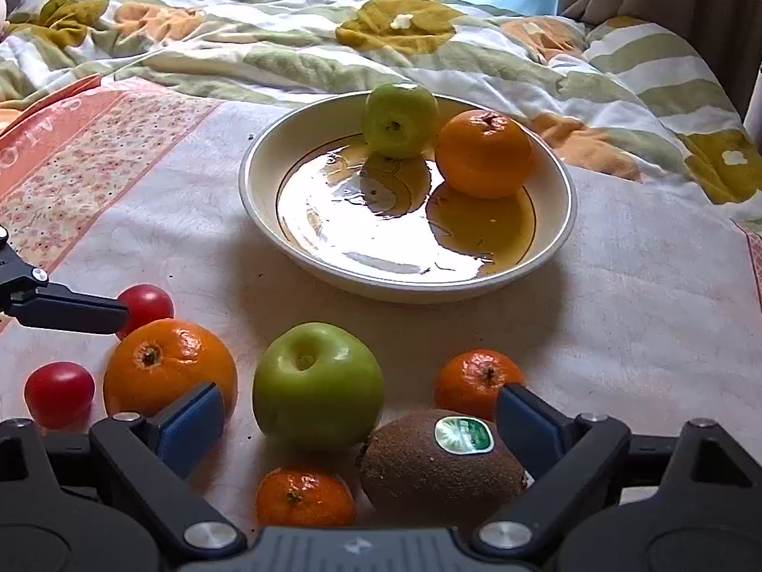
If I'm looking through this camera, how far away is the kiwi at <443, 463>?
Approximately 6.2in.
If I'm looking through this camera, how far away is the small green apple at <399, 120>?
Approximately 12.2in.
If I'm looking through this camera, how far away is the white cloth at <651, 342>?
Approximately 9.5in.
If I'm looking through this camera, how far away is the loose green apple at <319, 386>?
Approximately 6.9in.
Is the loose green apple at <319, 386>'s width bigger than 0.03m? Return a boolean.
true
